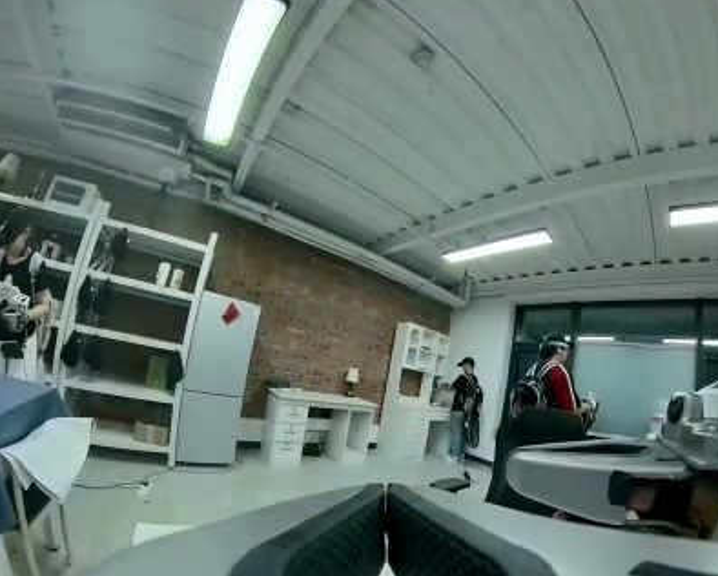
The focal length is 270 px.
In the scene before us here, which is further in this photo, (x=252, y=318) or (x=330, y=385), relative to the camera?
(x=330, y=385)

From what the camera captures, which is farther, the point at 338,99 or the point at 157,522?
the point at 338,99

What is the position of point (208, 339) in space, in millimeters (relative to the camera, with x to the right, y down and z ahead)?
(-1262, 391, 2146)

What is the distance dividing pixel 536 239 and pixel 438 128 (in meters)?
1.27

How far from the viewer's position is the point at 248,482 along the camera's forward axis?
5.978 feet

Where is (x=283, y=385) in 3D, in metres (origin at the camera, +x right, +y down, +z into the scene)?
(-0.877, 1.080, 2.948)

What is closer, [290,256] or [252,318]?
[252,318]

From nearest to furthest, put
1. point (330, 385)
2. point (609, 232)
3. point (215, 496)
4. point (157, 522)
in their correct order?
1. point (157, 522)
2. point (215, 496)
3. point (609, 232)
4. point (330, 385)

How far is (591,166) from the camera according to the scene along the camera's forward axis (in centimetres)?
167.8

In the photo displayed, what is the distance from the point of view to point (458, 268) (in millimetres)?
3970

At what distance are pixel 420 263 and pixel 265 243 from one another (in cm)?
217.5

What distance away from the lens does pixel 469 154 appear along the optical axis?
2044mm

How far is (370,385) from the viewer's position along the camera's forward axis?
3.53 metres

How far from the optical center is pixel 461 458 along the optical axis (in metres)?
3.17

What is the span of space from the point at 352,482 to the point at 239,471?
105.6cm

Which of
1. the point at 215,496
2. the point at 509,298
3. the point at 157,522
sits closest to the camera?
the point at 157,522

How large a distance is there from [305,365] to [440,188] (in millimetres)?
2383

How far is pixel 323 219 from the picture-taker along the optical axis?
3500mm

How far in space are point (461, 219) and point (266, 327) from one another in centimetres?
233.8

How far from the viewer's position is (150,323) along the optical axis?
232.6 cm

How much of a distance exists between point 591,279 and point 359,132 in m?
3.18

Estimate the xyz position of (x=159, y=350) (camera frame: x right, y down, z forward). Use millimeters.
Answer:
(-1911, 513, 2298)

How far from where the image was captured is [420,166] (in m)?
2.33
